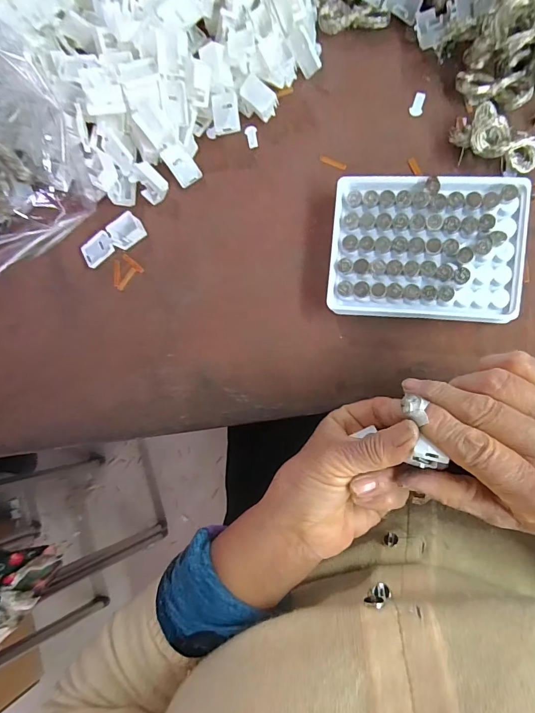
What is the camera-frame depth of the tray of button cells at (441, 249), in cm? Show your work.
Opposite edges: (330, 251), (526, 251)
Real size across the view ≈ 13.9 cm
Apparent size = 526 − 330 = 196 px
Focal length ≈ 390 px
Depth = focal length × real size / apparent size = 390 × 13.9 / 196 = 27.7 cm
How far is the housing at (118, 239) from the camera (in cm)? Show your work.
Opposite edges: (85, 263), (140, 220)
Real size across the view ≈ 5.7 cm
Apparent size = √((140 − 85)² + (263 − 220)²) = 70 px
Depth = focal length × real size / apparent size = 390 × 5.7 / 70 = 31.8 cm
